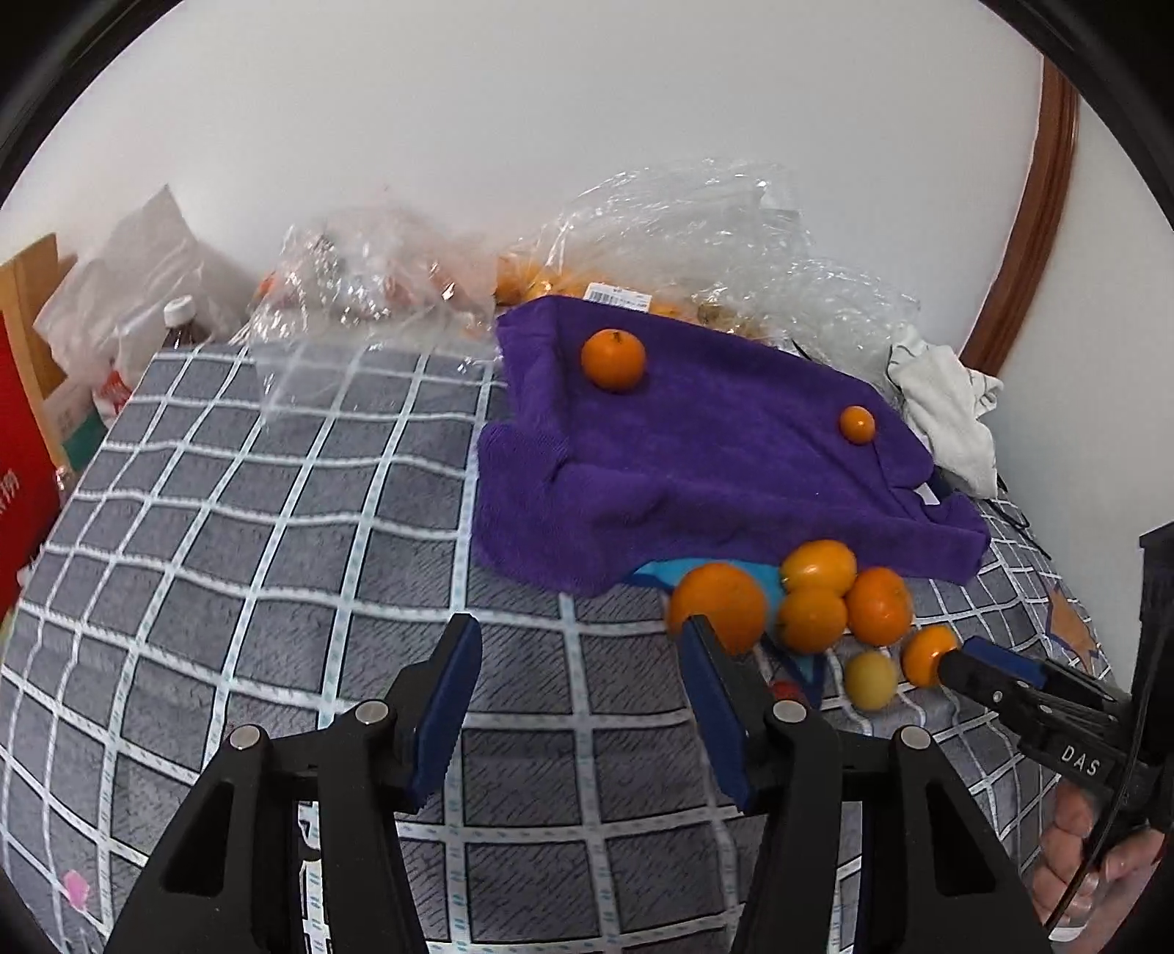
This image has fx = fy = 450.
Q: For someone standing in front of the camera and facing it, is the small orange fruit at pixel x=927, y=653 to their right or left?
A: Left.
Q: Compared with the small orange fruit at pixel x=927, y=653, does the round tangerine at pixel x=613, y=359 have more room between it and the photo's top edge?
A: No.
Q: If objects in the photo were listed from top to bottom, which of the round tangerine at pixel x=613, y=359 or the small orange fruit at pixel x=927, y=653 would come earlier?
A: The round tangerine.
Q: Suppose someone at the camera is told the round tangerine at pixel x=613, y=359 is leftward of the tiny orange fruit at pixel x=857, y=423. Were they told the truth?
A: Yes.
Q: Someone facing the camera is told to glance toward the small orange fruit at pixel x=927, y=653. With 12 o'clock straight ahead, should they glance nearer 9 o'clock or 3 o'clock?
A: 9 o'clock.
Q: To bring the tiny orange fruit at pixel x=857, y=423 into the middle of the view after focusing on the round tangerine at pixel x=613, y=359, should I tell the operator to pan right or left?
A: Right.
